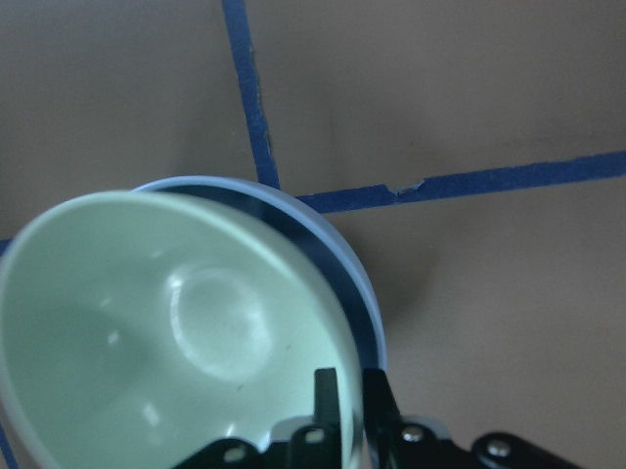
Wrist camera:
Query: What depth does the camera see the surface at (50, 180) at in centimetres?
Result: Looks like 24.5 cm.
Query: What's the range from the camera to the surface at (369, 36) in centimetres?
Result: 18.6 cm or so.
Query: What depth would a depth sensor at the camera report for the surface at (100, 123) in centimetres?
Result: 22.8 cm from the camera.
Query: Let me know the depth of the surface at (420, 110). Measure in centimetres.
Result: It's roughly 18.9 cm from the lens.
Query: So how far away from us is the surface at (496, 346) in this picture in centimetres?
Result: The surface at (496, 346) sits about 21.0 cm away.
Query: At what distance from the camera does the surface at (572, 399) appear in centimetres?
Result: I'd say 20.8 cm.
